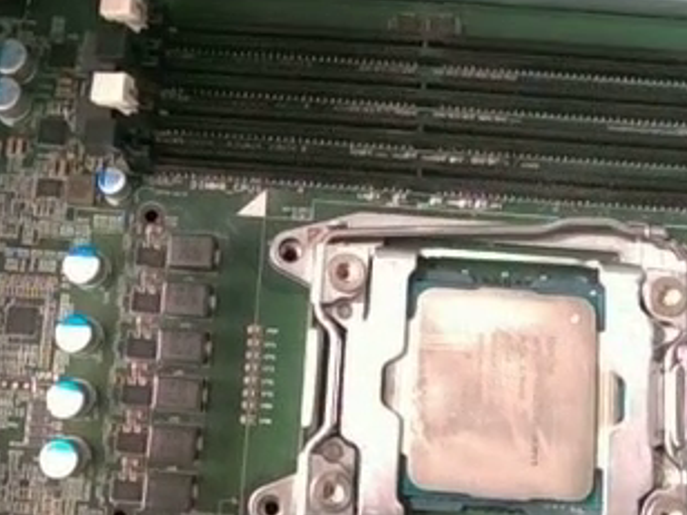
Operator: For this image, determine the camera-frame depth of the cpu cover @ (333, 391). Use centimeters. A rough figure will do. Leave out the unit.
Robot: 19
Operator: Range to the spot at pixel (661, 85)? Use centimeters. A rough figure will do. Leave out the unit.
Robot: 21
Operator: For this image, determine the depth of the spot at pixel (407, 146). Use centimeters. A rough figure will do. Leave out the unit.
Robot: 20
